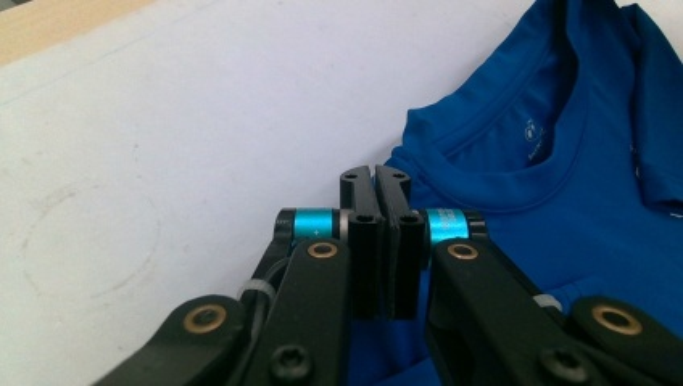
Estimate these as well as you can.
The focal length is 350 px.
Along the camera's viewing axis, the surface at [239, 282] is 14.0 cm out.
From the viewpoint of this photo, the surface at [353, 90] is 19.9 cm away.
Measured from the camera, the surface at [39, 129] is 16.6 cm away.
